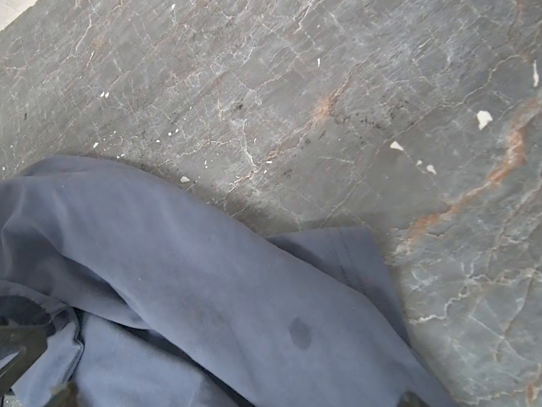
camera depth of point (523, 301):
0.18 m.
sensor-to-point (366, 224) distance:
0.22 m.
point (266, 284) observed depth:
0.21 m.
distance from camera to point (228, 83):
0.29 m.
